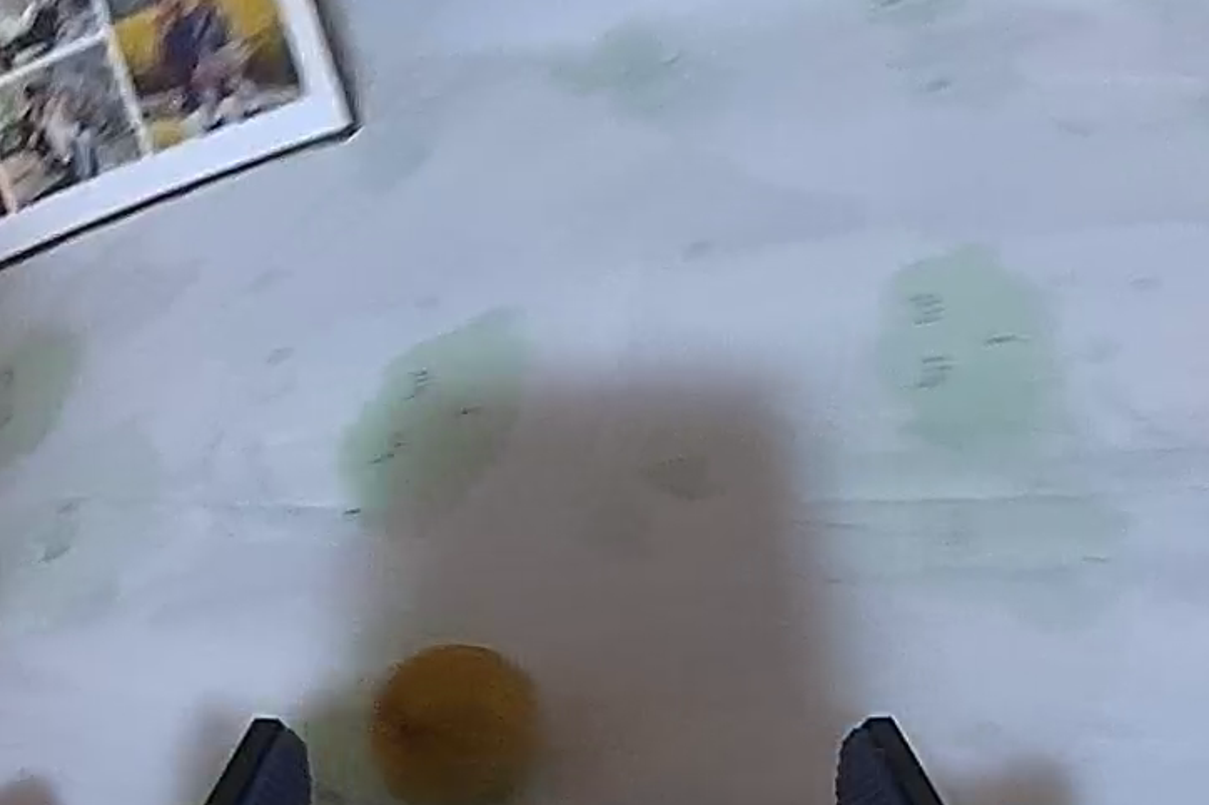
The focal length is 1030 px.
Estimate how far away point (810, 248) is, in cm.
25.4
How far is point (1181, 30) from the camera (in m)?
0.302
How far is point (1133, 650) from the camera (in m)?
0.156
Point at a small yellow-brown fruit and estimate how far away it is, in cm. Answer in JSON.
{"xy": [450, 715], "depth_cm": 15.9}
